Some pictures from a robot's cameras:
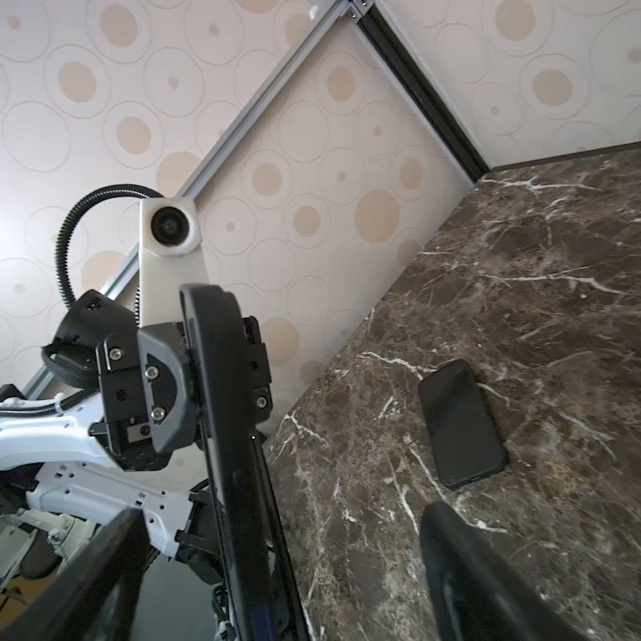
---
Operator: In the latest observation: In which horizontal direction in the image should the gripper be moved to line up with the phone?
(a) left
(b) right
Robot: (b)
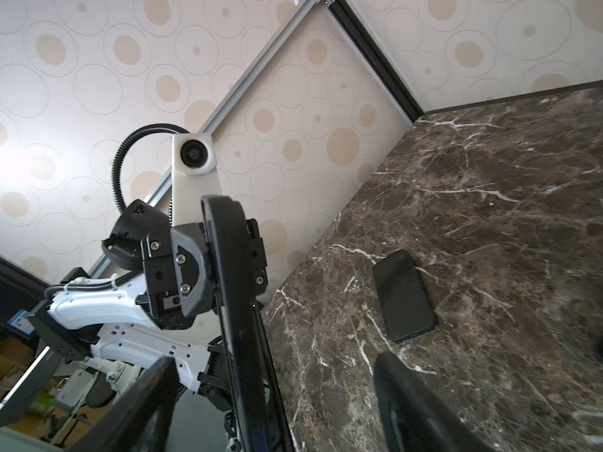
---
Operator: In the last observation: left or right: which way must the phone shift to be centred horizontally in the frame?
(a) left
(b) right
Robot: (a)
